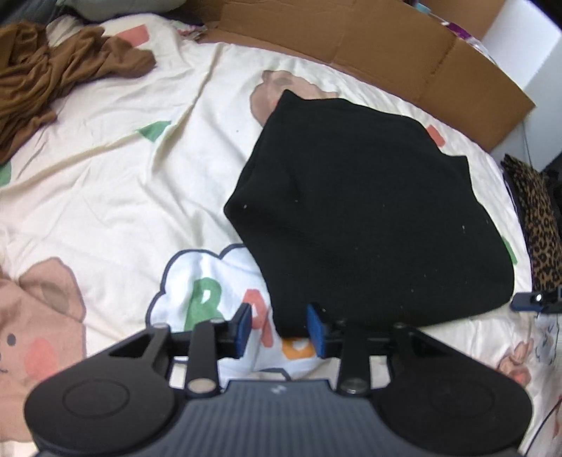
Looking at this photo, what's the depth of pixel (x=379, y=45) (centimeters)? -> 38.0 centimeters
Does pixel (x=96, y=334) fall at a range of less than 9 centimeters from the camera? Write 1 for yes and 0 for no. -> 0
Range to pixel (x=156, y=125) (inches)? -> 8.7 inches
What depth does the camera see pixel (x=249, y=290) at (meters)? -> 0.172 meters
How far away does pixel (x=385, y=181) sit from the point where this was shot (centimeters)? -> 23.5 centimeters
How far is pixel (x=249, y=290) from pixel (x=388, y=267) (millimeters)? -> 116 millimeters
